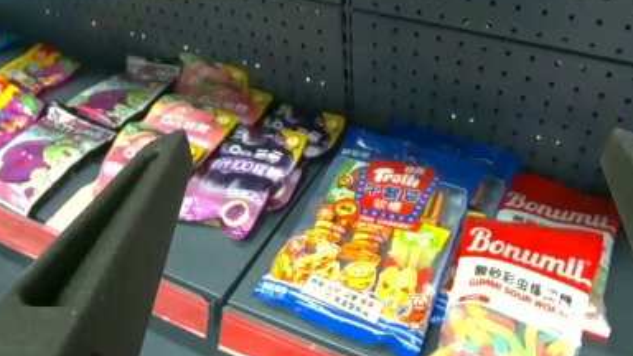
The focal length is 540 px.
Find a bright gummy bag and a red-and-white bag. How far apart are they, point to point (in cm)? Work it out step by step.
Bright gummy bag: pixel (388, 243), depth ≈ 52.0 cm
Red-and-white bag: pixel (528, 302), depth ≈ 47.2 cm
Difference across the image ≈ 12.7 cm
Depth difference = 52.0 − 47.2 = 4.8 cm
Distance = √(difference across the image² + depth difference²) = √(12.7² + 4.8²) = 13.6 cm
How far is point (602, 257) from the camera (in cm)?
52.2
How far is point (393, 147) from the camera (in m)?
0.62
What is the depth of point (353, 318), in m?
0.47
